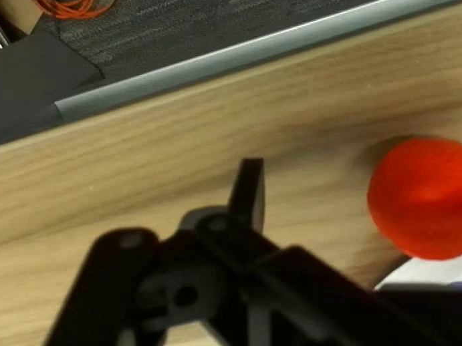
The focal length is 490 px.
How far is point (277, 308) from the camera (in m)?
0.089
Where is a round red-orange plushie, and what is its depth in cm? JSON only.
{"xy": [431, 191], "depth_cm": 15.6}
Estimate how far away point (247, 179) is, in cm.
13.8
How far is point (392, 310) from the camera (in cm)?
7.9
